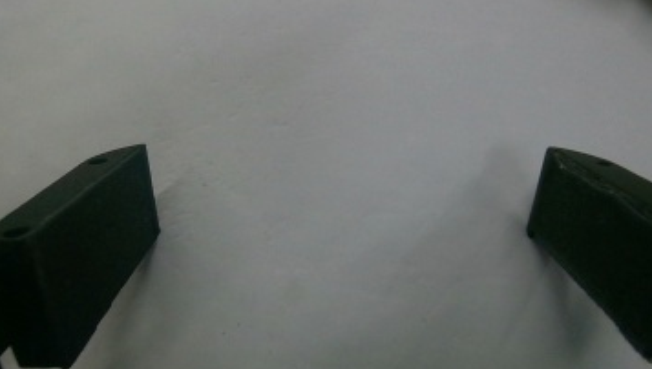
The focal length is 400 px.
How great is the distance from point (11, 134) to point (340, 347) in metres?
0.103

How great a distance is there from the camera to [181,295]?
91 millimetres

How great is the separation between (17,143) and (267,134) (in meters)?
0.067

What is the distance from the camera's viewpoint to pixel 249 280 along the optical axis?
92mm

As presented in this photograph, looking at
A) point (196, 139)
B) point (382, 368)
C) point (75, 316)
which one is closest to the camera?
point (75, 316)

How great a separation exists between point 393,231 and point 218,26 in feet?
0.271

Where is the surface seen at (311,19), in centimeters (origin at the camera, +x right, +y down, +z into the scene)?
(-0.5, -5.3, 12.5)

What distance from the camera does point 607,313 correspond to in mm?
69

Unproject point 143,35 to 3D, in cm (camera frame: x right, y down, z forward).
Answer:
(-5.7, -4.6, 12.0)

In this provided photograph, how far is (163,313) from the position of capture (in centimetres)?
8.9

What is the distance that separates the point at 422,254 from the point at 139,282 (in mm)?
67

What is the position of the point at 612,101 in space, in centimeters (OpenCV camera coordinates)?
(8.4, -2.4, 11.7)

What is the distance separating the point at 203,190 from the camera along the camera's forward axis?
0.101 meters

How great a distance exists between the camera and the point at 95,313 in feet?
0.222

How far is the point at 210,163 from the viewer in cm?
10.4

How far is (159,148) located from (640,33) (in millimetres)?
153

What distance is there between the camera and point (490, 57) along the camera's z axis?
12.1 centimetres

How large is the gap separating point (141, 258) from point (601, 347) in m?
0.104

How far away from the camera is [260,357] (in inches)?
3.40

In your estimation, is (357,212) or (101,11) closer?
(357,212)

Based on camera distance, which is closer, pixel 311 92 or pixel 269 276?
pixel 269 276

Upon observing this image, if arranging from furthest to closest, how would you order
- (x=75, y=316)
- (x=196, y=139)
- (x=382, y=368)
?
1. (x=196, y=139)
2. (x=382, y=368)
3. (x=75, y=316)
